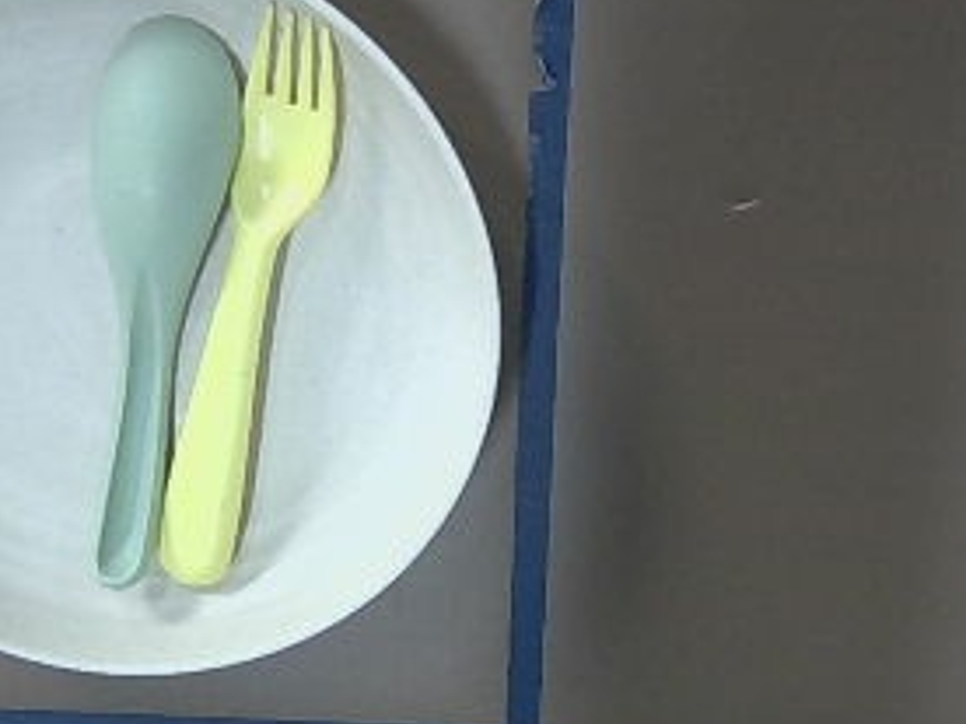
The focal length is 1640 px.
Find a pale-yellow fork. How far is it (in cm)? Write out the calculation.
Location: (243, 337)
Endpoints: (200, 589), (311, 20)
Span in the image = √((311 − 200)² + (589 − 20)²) = 580 px
Physical span ≈ 15.4 cm
Depth = focal length × physical span / span in the image = 1640 × 15.4 / 580 = 43.5 cm
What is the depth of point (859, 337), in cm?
42.7
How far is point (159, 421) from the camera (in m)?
0.431
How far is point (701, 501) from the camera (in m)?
0.447
